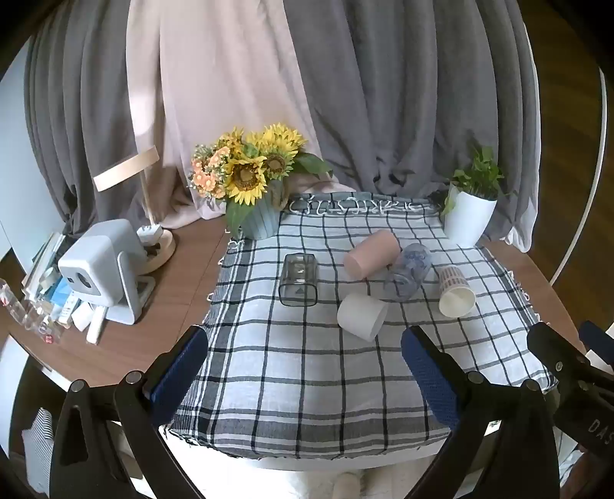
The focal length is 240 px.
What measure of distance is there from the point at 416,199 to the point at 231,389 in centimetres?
69.3

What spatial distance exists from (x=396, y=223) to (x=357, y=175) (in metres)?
0.177

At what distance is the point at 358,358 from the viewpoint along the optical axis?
1.101ft

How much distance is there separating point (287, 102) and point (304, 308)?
48.1 cm

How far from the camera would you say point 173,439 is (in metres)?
0.232

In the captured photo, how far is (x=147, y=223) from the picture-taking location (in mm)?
627

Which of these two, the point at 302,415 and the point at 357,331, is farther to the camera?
the point at 357,331

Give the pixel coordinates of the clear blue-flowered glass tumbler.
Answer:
(408, 275)

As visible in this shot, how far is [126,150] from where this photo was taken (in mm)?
552

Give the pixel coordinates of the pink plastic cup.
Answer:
[371, 253]

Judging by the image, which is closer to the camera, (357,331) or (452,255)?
(357,331)

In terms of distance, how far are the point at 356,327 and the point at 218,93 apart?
59.8cm

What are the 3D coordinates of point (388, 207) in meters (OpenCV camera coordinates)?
(0.253, -0.159, 0.662)

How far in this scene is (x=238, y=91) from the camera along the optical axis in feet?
1.522

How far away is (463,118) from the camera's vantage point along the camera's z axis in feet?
1.440

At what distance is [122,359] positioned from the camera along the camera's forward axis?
0.326 meters

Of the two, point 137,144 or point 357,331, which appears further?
point 137,144

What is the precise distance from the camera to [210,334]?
1.239 ft

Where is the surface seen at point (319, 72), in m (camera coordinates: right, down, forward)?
(0.039, -0.460, 0.441)
